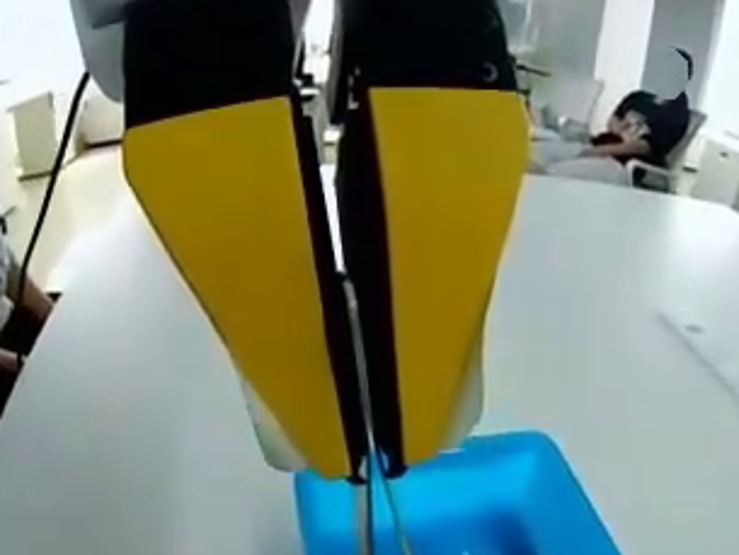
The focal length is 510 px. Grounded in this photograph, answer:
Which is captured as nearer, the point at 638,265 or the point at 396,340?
the point at 396,340

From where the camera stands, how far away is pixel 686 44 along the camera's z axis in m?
3.303

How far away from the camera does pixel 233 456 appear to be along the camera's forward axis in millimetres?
268

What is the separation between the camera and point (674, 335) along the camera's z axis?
0.420 metres

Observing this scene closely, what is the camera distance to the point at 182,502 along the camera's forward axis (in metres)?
0.237

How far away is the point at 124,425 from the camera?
0.284 meters

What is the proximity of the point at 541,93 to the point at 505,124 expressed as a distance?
3643 mm

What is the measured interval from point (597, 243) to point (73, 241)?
8.280ft

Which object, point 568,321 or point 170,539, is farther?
point 568,321

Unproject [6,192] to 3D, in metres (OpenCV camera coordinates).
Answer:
(-2.538, -0.750, 2.930)

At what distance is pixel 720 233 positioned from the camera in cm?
75.7

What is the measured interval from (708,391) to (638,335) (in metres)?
0.084

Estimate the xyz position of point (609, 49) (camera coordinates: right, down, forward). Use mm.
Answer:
(1862, -1968, 3580)

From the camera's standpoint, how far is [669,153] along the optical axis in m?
2.026

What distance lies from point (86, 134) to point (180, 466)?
15.680 ft

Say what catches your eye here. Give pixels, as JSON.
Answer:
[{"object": "tweezers", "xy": [367, 546]}]

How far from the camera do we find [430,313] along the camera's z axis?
6.0 centimetres

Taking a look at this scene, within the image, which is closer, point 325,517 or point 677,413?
point 325,517
